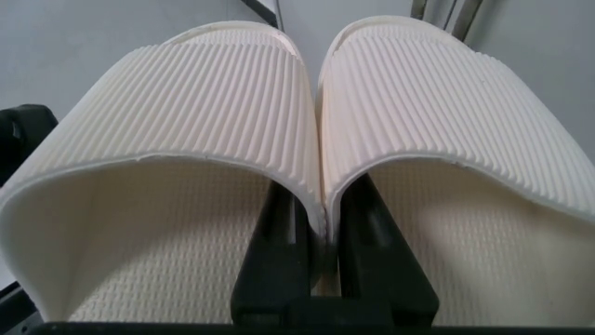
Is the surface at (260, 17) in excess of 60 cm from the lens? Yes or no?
Yes
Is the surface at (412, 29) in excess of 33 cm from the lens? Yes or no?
No
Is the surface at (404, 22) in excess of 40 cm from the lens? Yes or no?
No
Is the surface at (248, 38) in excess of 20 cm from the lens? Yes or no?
No
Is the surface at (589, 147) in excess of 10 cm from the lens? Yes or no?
Yes
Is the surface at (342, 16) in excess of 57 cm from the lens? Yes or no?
No
